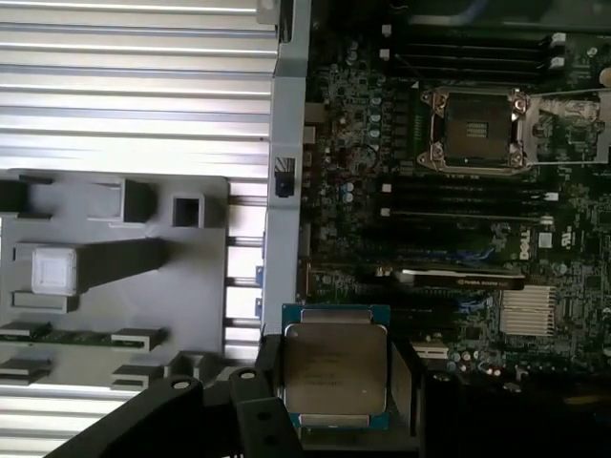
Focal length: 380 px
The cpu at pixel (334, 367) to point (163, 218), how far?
approximately 261 mm
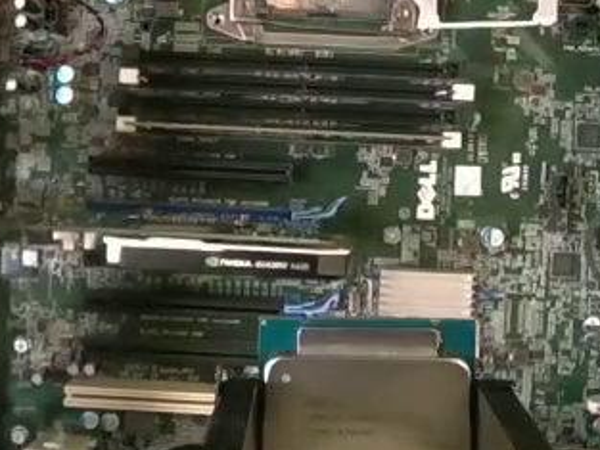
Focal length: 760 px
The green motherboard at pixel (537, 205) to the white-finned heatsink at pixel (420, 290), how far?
approximately 65 mm
